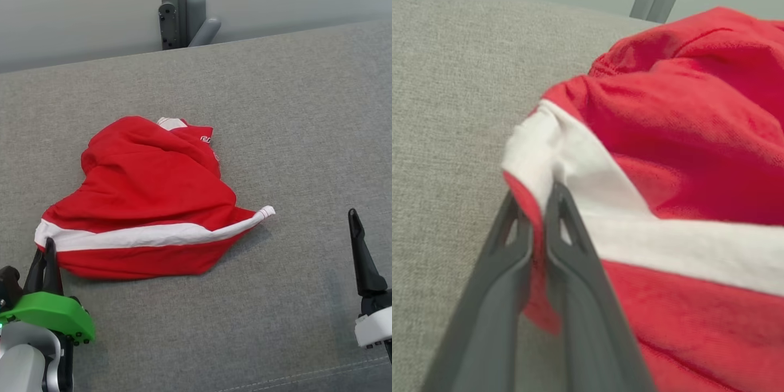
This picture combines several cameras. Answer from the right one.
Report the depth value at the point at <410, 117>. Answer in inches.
The depth is 6.8 inches.

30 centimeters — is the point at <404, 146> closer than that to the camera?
yes

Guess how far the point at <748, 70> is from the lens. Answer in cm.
It's roughly 16.4 centimeters from the lens.

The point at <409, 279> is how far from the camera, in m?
It's roughly 0.128 meters from the lens.

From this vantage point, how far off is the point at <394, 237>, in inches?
I'd say 5.3 inches.

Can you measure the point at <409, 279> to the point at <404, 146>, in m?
My estimate is 0.064 meters.

